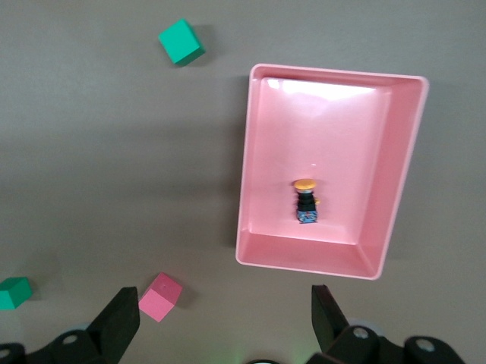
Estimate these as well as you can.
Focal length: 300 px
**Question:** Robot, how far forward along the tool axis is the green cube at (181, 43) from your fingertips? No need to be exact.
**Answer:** About 323mm.

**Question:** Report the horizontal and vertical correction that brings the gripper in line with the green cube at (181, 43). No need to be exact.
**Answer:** 85mm to the left and 242mm up.

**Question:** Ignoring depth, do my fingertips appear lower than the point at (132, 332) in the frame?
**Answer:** No.

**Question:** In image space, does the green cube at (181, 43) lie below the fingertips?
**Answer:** No.

